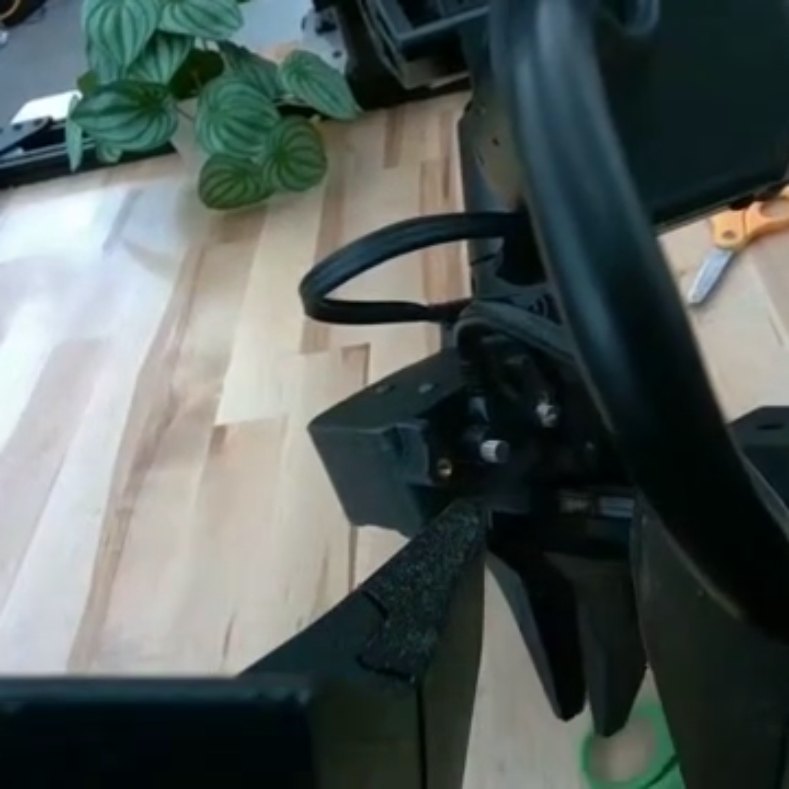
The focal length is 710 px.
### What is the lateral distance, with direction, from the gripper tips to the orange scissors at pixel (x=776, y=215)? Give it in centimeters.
About 15.3 centimeters right.

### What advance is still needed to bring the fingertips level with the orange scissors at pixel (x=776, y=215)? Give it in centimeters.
It's 32.4 centimeters.

